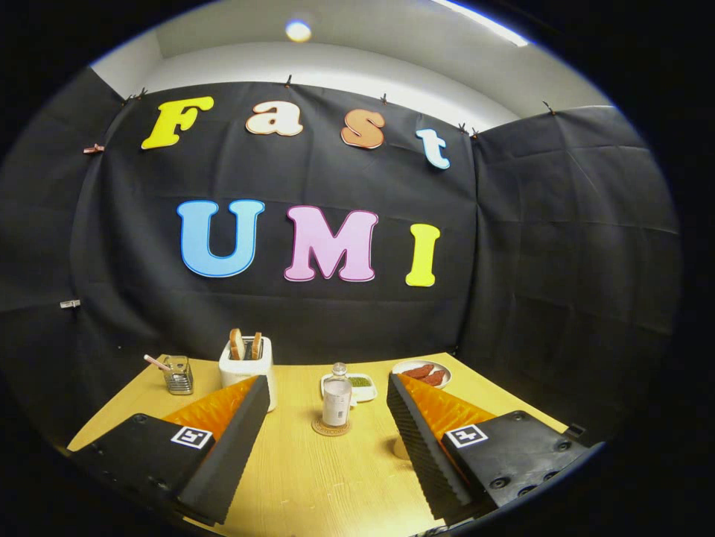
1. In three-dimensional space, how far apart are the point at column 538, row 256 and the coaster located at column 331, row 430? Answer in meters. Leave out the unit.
1.11
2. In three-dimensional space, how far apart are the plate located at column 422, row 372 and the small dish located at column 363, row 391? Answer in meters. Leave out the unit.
0.23
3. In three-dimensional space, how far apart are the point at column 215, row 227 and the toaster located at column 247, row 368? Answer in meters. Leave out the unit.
0.57
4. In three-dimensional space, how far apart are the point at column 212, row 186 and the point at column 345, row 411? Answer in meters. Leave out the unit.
0.90
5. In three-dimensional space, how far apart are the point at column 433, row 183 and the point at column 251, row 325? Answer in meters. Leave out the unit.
1.06
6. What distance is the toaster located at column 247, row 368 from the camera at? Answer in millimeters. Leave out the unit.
439
